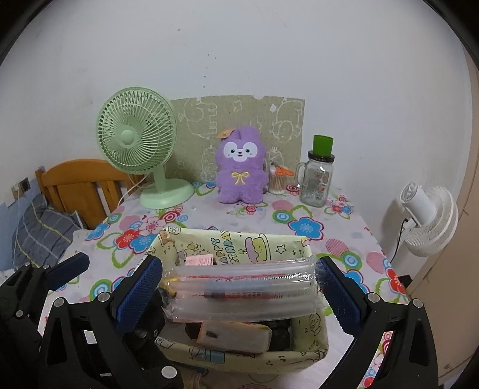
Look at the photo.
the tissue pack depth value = 0.114 metres
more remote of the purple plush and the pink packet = the purple plush
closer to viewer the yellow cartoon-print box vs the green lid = the yellow cartoon-print box
